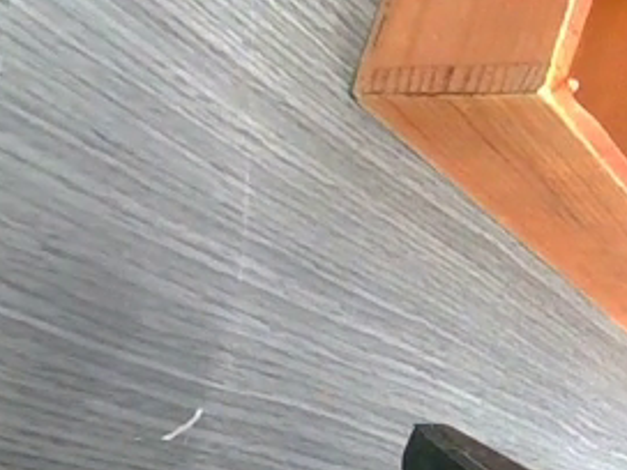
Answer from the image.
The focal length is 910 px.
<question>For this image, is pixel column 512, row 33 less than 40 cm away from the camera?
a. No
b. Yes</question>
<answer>b.</answer>
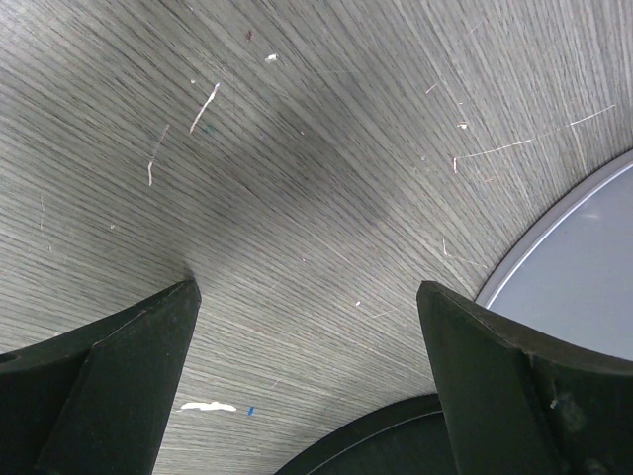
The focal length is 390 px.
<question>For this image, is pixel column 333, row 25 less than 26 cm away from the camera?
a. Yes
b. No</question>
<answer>a.</answer>
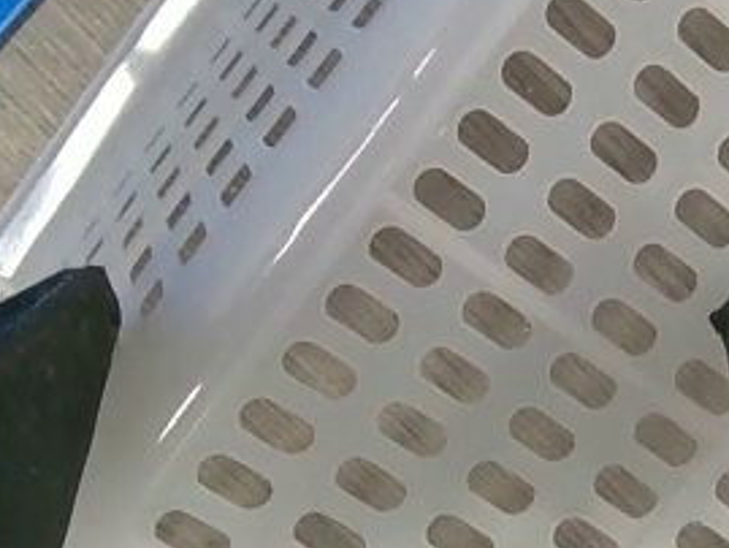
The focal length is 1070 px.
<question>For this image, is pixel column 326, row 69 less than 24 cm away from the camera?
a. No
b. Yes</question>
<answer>b.</answer>
